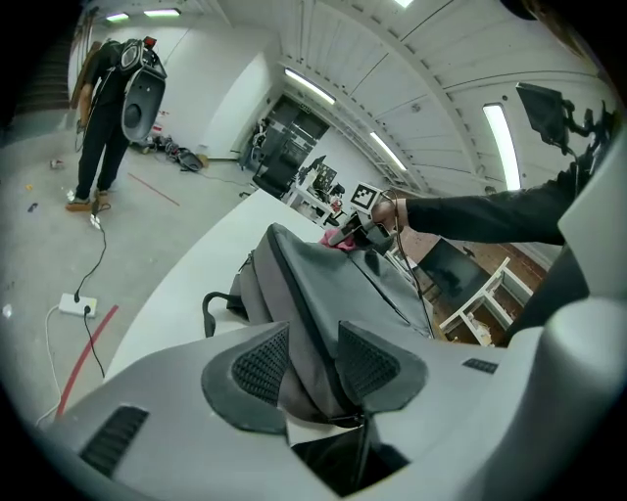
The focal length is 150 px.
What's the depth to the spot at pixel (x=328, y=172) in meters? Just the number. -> 1.7
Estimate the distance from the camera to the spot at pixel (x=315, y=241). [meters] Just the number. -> 0.6
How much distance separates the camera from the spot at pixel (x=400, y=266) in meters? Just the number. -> 2.6
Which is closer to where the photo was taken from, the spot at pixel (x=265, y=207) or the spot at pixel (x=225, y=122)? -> spot at pixel (x=265, y=207)
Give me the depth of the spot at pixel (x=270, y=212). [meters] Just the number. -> 0.6
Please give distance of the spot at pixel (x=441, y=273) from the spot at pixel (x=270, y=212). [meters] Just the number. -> 2.9
